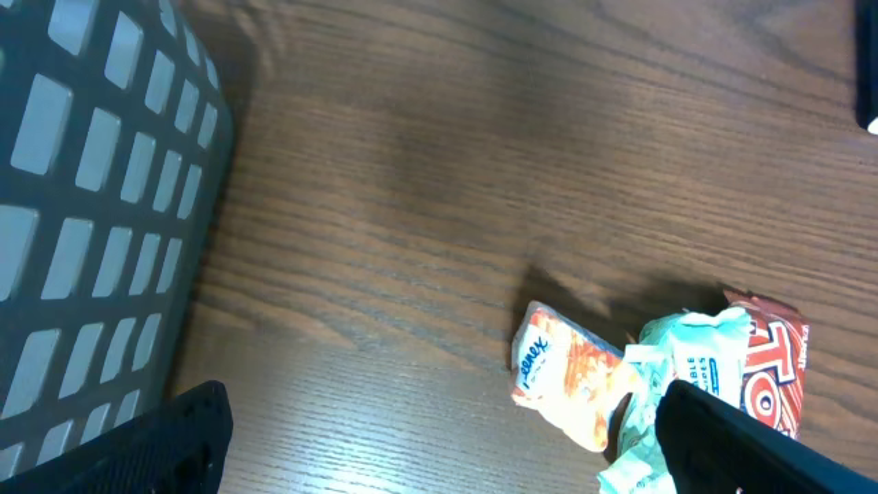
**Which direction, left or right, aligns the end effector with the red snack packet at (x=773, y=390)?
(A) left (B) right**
B

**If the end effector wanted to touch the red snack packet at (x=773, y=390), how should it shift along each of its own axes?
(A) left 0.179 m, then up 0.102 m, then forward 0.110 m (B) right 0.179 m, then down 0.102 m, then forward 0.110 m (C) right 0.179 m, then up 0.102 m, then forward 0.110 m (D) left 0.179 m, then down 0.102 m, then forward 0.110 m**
B

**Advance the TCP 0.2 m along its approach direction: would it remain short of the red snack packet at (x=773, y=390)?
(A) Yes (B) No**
B

